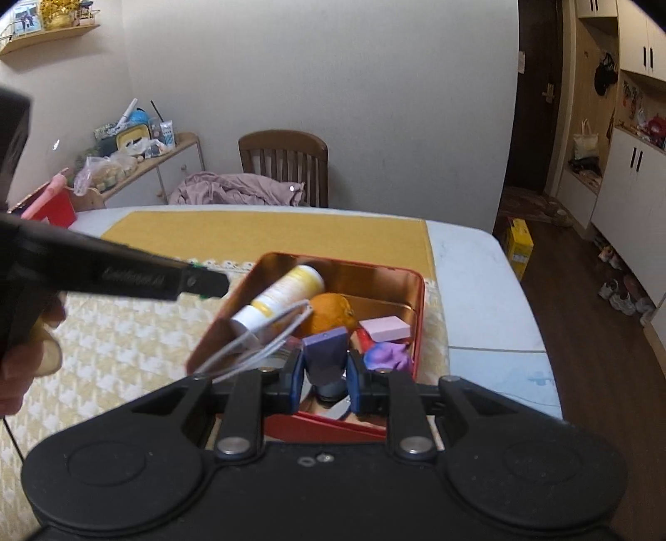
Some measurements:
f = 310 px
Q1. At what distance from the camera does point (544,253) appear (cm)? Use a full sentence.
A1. The camera sees point (544,253) at a depth of 170.2 cm.

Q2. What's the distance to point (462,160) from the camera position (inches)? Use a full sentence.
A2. The z-distance from the camera to point (462,160) is 41.6 in.

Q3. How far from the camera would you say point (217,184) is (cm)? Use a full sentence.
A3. Seen from the camera, point (217,184) lies at a depth of 104.4 cm.

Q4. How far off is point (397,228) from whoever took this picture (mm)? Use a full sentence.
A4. In camera coordinates, point (397,228) has a depth of 507 mm.

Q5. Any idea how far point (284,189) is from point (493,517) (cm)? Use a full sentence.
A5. The segment joining point (284,189) and point (493,517) has a length of 99.8 cm.

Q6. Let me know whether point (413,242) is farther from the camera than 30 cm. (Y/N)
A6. Y

